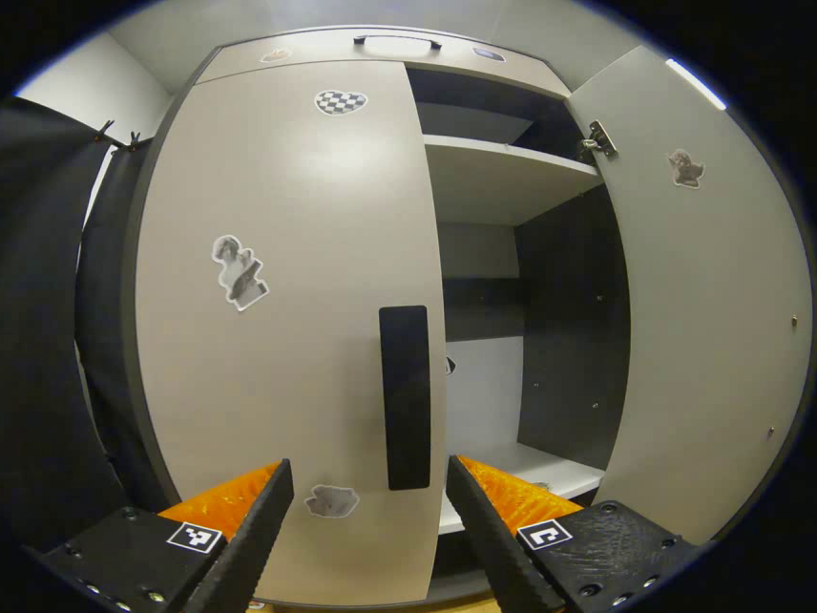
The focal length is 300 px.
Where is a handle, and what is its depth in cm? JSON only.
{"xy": [401, 319], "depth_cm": 18.0}
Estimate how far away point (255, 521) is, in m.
0.084
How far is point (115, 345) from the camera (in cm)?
29.7
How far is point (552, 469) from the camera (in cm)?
35.5
